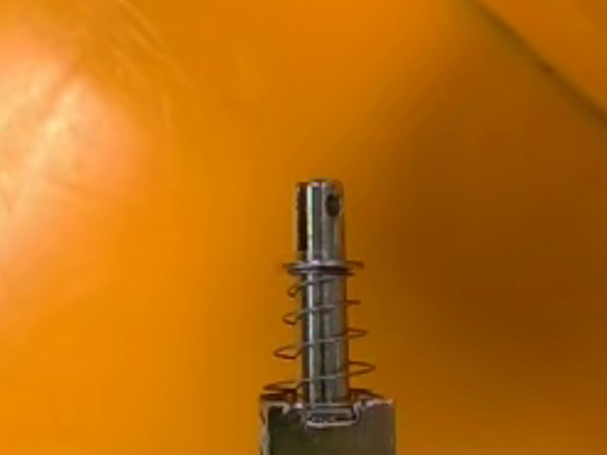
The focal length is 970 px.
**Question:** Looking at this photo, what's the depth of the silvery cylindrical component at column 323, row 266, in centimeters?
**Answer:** ~10.6 centimeters

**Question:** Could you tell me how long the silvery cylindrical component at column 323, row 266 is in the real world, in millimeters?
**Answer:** ~25 millimeters

